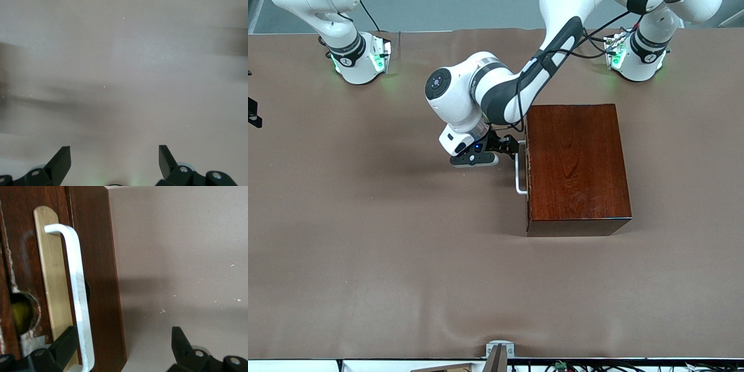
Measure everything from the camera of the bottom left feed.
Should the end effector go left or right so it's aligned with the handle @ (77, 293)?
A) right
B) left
B
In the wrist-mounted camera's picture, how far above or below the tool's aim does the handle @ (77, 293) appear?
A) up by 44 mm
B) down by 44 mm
A
